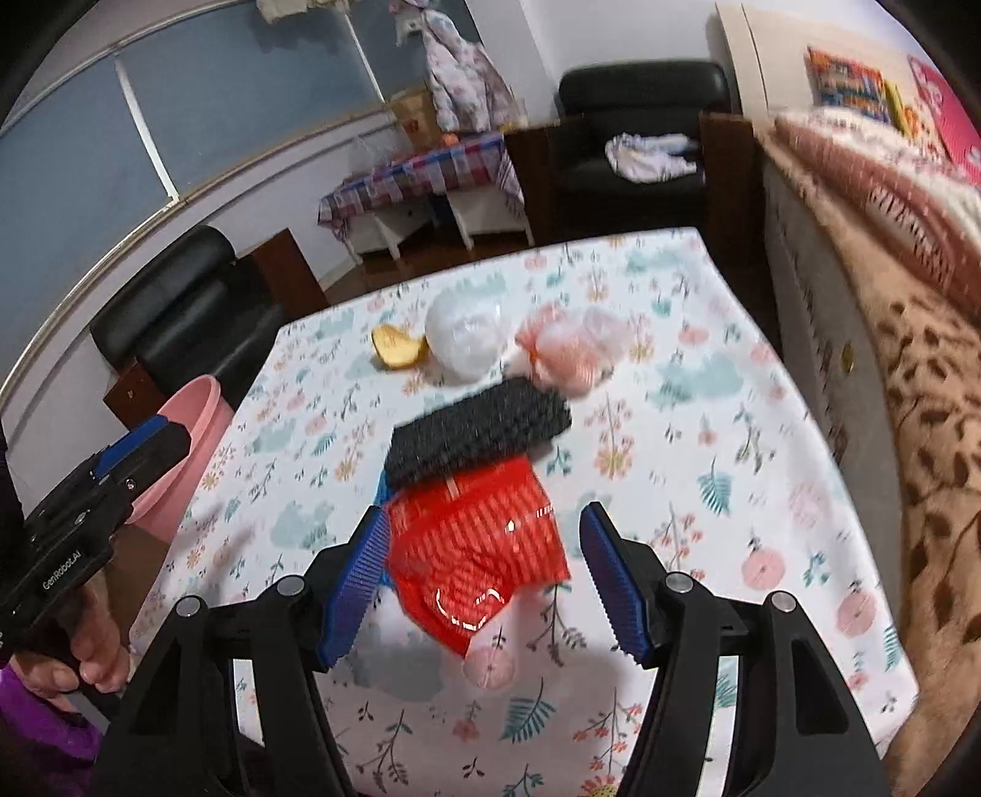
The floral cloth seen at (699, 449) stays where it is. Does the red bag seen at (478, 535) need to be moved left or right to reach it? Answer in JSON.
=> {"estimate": "right"}
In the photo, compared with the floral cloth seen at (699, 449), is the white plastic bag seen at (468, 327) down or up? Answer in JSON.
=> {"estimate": "up"}
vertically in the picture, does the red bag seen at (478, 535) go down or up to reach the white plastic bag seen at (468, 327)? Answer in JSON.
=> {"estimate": "up"}
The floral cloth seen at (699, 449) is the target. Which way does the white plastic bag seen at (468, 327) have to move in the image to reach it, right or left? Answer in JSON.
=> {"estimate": "right"}
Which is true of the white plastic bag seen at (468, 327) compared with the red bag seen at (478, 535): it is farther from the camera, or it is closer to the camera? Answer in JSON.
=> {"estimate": "farther"}
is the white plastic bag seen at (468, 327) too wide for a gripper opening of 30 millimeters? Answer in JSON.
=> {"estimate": true}
